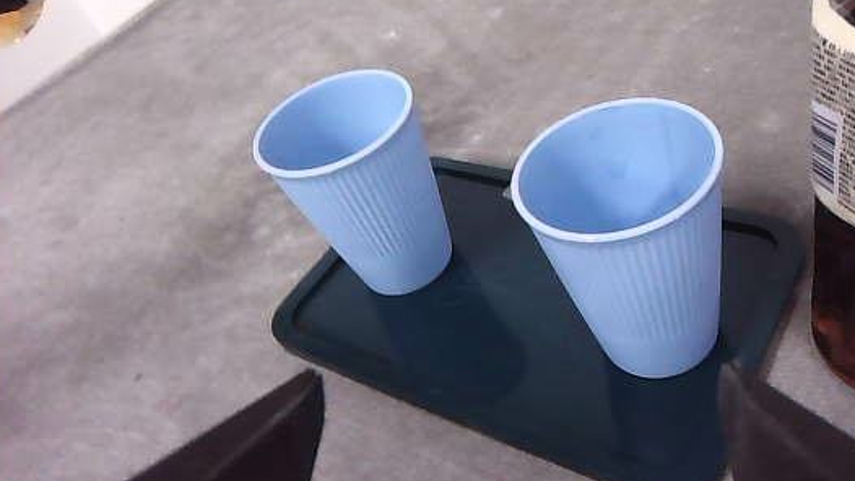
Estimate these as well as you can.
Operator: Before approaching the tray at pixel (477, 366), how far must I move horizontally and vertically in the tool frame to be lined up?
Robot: It's 22 millimetres left and 130 millimetres down.
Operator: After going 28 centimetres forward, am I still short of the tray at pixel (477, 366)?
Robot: No
